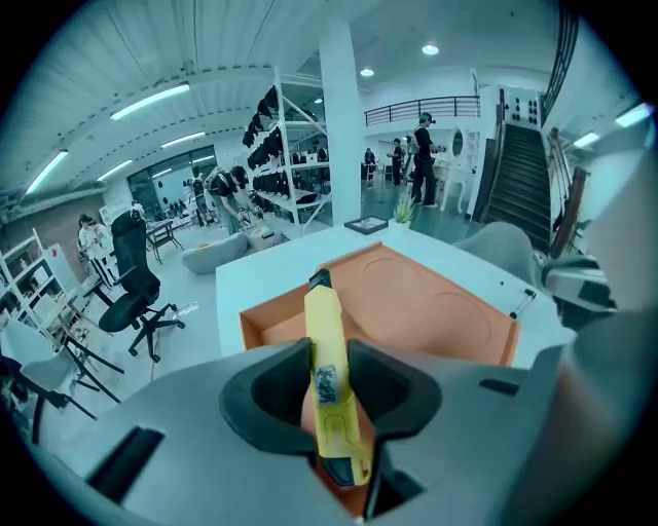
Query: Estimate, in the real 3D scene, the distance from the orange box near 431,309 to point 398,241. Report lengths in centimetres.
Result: The distance is about 32 cm.
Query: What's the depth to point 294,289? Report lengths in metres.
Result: 0.22 m, roughly.
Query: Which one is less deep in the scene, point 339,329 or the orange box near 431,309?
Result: Point 339,329 is the nearer one.
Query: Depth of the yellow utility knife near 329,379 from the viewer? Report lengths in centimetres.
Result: It's about 9 cm away.
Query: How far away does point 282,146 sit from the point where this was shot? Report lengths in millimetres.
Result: About 1259 mm.
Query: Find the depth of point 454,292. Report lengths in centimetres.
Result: The depth is 17 cm.
